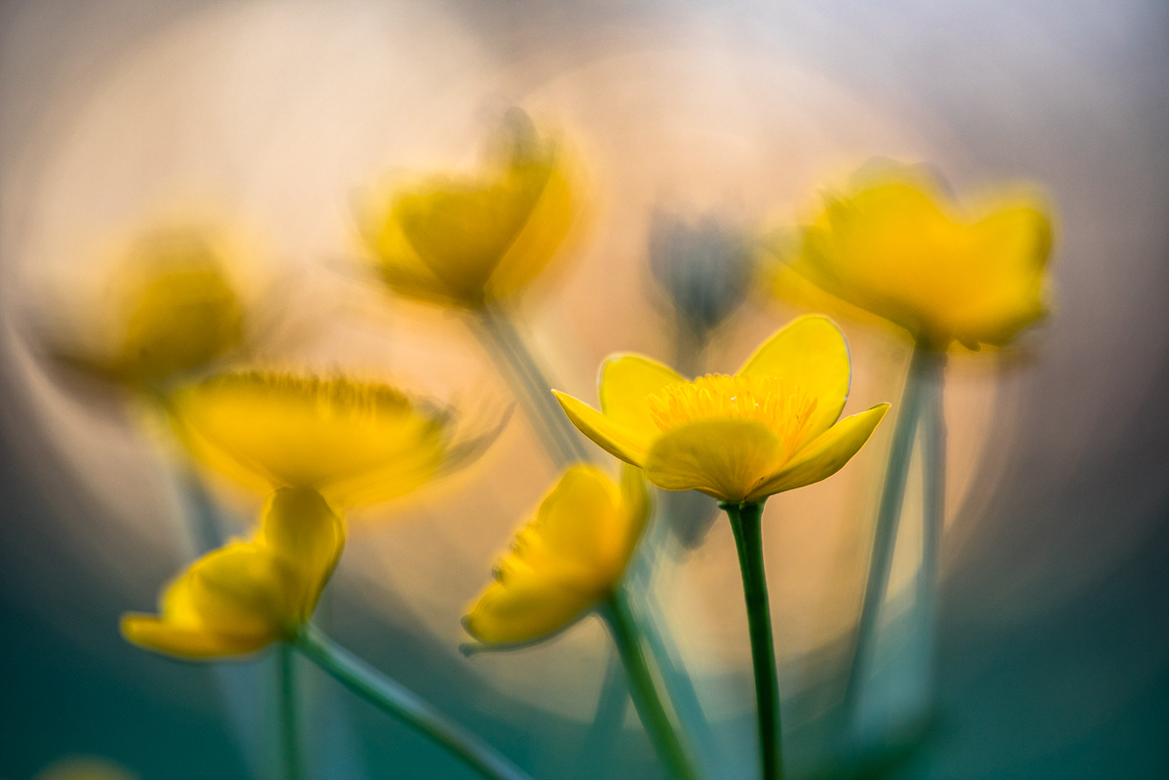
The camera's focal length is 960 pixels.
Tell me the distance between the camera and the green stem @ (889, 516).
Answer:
0.114 m.
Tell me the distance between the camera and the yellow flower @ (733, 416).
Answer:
0.095 m.
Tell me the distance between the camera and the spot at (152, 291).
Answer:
0.158 m.
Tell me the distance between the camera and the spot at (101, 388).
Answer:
0.156 m.
